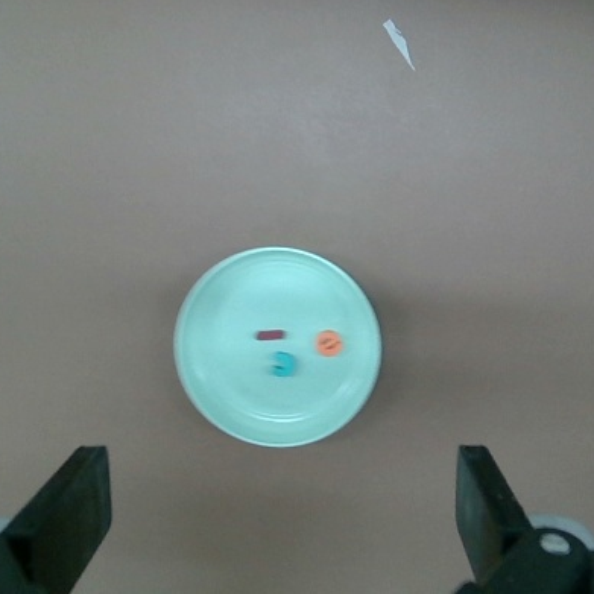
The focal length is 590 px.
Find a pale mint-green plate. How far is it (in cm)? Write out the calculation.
Location: (272, 400)
Edges: (175, 347), (380, 347)
Apparent size = 380 - 175 = 205 px
True size ≈ 19.9 cm
Depth = focal length * true size / apparent size = 590 * 19.9 / 205 = 57.3 cm
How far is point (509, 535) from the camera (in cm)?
11.3
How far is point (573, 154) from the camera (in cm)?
56.6
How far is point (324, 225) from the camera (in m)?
0.582
